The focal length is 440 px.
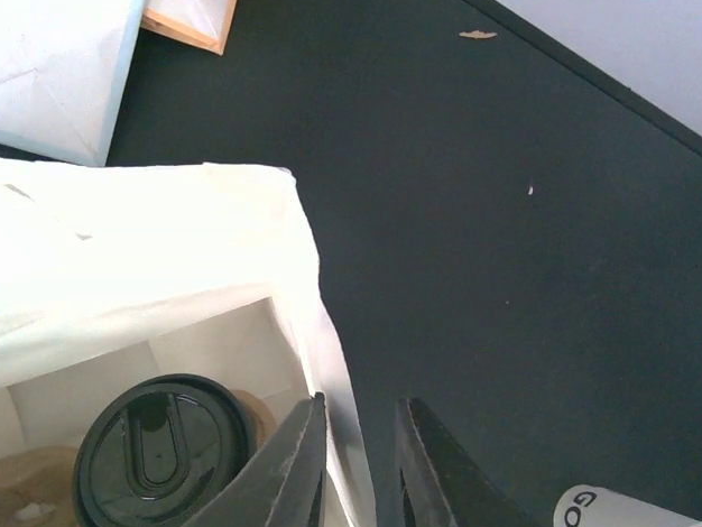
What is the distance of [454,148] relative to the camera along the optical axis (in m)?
0.410

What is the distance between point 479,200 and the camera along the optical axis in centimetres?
40.9

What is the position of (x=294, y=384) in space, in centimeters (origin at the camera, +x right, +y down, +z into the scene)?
(-4.5, 9.6, 34.8)

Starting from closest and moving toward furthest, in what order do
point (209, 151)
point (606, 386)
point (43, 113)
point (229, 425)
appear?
1. point (229, 425)
2. point (43, 113)
3. point (209, 151)
4. point (606, 386)

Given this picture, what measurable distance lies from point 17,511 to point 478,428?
34.8cm

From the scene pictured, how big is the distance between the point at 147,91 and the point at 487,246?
31.9 centimetres

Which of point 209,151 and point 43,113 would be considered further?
point 209,151

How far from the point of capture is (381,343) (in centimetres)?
37.1

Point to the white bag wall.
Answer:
(163, 253)

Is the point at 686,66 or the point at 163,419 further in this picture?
the point at 686,66

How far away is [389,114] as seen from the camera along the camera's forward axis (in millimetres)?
399

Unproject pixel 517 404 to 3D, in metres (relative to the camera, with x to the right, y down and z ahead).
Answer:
(0.150, 0.127, 0.393)

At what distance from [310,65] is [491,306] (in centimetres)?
27.0

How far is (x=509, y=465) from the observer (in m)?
0.384

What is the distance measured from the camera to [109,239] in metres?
0.172

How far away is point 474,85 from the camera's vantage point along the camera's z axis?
1.392 ft

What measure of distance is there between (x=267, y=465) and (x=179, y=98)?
1.181ft

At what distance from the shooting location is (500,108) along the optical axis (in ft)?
1.404
